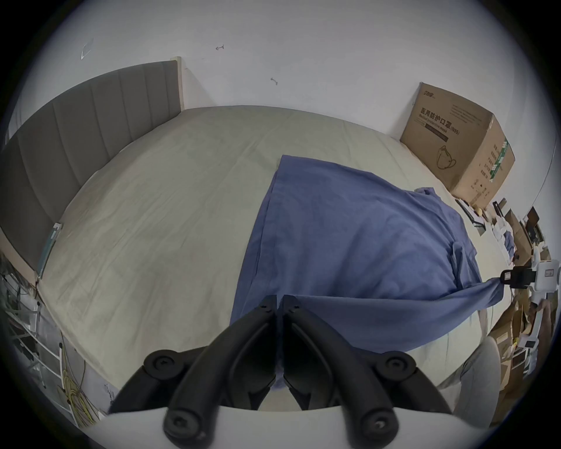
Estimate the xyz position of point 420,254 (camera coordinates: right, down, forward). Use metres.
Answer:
(0.246, 0.052, 0.224)

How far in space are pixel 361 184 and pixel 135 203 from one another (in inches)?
18.59

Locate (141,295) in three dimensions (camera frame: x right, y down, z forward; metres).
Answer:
(-0.176, 0.088, 0.148)

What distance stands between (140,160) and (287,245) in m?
0.48

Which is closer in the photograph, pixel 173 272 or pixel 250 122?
pixel 173 272

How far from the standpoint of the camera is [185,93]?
70.8 centimetres

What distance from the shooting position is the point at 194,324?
14.4cm

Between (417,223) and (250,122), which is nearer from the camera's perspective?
(417,223)

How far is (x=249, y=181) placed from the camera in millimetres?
310

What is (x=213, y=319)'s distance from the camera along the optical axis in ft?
0.50

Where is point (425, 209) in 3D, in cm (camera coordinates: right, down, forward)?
(35.7, -3.8, 30.8)

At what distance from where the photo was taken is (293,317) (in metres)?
0.08

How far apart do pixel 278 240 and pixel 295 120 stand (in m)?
0.65

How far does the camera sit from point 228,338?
6.0cm

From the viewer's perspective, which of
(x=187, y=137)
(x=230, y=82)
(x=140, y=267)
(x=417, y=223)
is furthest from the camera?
(x=230, y=82)

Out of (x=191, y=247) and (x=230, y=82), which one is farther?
(x=230, y=82)

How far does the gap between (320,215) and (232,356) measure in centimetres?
23.6

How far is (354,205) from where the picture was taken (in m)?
0.28

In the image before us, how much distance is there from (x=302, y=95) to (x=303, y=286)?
101.9 centimetres

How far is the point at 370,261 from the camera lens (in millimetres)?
213

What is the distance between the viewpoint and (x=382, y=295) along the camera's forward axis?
0.585 feet

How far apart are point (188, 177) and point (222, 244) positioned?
188mm

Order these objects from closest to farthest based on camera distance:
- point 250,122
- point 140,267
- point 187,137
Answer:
point 140,267, point 187,137, point 250,122
